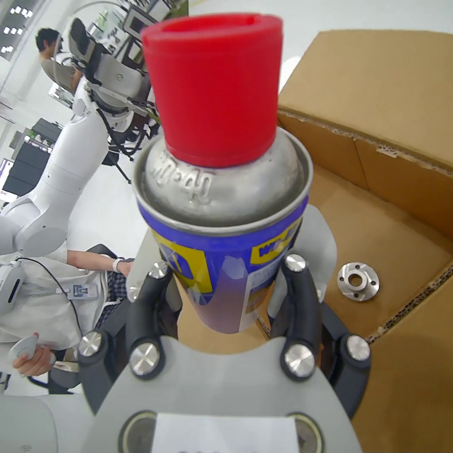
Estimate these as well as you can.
Input: Width across the small metal flange located at (x=357, y=281), please.
Output: approx. 2.4 in
Input: Tell me how far into the scene the small metal flange located at (x=357, y=281) sits, measured from the camera.
Output: approx. 12.1 in
